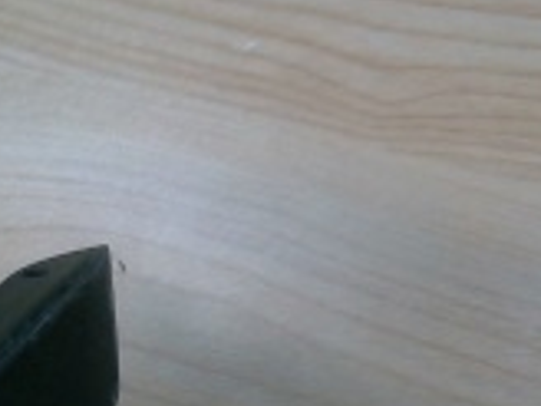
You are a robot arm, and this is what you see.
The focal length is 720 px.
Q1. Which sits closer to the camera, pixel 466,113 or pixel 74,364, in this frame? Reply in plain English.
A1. Going with pixel 74,364.

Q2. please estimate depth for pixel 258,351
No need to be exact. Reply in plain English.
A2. Approximately 12 cm.

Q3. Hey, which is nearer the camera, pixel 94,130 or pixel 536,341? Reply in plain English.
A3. Closer: pixel 536,341

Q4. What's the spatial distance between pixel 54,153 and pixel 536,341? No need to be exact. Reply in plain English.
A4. Around 10 cm.

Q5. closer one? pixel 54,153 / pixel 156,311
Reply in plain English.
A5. Pixel 156,311 is nearer the lens.

